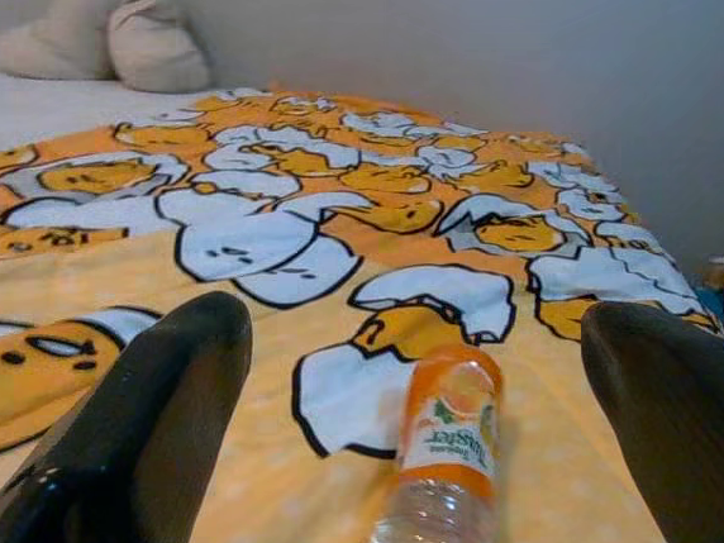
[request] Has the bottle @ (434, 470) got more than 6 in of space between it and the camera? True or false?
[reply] true
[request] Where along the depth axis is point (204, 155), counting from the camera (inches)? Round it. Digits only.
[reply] 30
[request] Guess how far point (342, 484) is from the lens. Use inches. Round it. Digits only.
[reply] 10
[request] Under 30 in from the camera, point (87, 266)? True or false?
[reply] true
